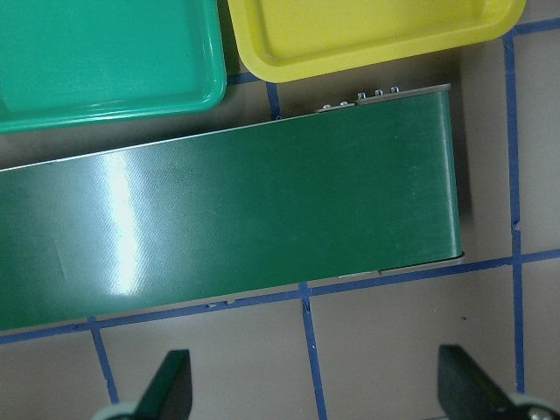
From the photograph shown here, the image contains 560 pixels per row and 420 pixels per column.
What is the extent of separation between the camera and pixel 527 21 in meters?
0.390

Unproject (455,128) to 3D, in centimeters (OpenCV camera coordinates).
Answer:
(17.6, -8.3, 41.3)

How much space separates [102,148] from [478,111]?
0.384 meters

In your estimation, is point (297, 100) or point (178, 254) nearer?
point (178, 254)

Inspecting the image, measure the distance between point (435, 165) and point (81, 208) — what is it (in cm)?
31.4

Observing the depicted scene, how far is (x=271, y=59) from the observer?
38.7 centimetres

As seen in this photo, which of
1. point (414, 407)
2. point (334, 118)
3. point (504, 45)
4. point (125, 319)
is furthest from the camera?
point (414, 407)

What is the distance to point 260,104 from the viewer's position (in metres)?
0.408

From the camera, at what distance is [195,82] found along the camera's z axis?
0.401 m

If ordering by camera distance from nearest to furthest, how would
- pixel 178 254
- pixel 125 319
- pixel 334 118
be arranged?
pixel 334 118
pixel 178 254
pixel 125 319

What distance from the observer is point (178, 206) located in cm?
36.2

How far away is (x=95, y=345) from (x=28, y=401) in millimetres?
119

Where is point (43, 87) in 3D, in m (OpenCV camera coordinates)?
(-0.237, -0.122, 0.403)

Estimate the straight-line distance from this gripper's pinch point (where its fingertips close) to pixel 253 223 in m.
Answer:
0.212

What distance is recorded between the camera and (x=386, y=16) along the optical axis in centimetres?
38.8

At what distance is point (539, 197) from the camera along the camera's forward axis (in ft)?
1.410

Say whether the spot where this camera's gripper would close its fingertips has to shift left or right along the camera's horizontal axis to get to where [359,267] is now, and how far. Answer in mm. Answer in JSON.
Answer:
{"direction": "right", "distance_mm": 59}

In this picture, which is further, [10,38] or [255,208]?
[10,38]

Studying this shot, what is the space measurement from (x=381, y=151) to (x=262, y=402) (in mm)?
330

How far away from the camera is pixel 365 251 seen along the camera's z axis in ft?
1.211

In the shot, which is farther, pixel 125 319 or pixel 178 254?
pixel 125 319

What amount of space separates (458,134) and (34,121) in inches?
16.43

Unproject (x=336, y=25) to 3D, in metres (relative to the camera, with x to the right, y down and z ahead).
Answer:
(0.052, -0.177, 0.390)

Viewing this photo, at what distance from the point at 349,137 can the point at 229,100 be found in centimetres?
13.4

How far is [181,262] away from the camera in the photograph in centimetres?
37.2

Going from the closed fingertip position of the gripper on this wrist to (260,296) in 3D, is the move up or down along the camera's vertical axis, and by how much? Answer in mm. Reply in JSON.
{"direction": "down", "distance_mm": 38}

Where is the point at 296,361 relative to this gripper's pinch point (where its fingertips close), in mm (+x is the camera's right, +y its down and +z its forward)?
(5, 119, 314)
